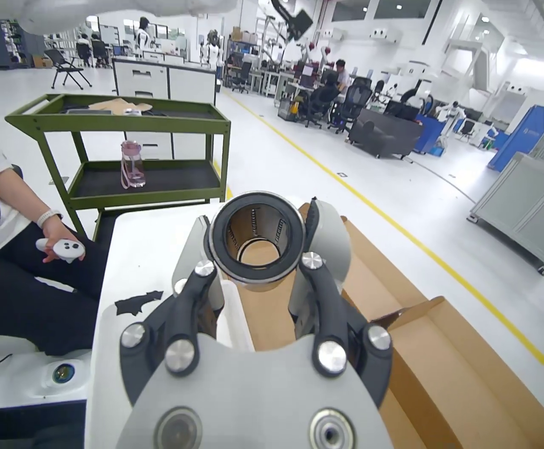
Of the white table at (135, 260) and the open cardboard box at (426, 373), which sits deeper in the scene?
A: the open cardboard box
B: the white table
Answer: B
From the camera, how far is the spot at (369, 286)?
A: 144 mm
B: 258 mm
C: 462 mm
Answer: C
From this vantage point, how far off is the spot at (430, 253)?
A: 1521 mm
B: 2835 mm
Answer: A
